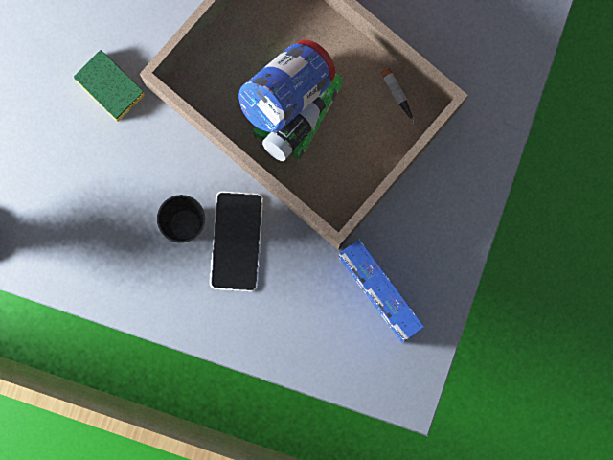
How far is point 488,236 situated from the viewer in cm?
304.6

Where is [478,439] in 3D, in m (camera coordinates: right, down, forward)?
(0.328, 0.399, 3.698)

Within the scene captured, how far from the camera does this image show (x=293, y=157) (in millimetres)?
3054

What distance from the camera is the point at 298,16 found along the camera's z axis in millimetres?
3072

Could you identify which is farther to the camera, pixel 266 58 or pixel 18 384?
pixel 266 58

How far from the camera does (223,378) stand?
3708 millimetres

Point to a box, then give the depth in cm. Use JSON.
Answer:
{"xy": [380, 290], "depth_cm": 294.5}

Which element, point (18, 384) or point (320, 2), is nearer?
point (18, 384)

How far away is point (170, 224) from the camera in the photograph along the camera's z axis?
3035 mm

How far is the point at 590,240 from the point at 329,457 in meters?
0.651

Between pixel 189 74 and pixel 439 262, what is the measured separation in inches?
19.42

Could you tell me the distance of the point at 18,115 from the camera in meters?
3.063

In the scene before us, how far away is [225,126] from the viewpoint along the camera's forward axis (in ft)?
10.034

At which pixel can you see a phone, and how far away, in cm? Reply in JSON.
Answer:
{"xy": [237, 241], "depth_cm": 303.8}

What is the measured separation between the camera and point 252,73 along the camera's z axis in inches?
120.67

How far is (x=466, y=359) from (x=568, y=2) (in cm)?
88.6

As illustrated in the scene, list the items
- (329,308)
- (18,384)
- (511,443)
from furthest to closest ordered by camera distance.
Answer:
(511,443) → (329,308) → (18,384)

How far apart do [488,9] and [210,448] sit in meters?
0.824

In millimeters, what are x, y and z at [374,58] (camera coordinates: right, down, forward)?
(107, -270, 3067)
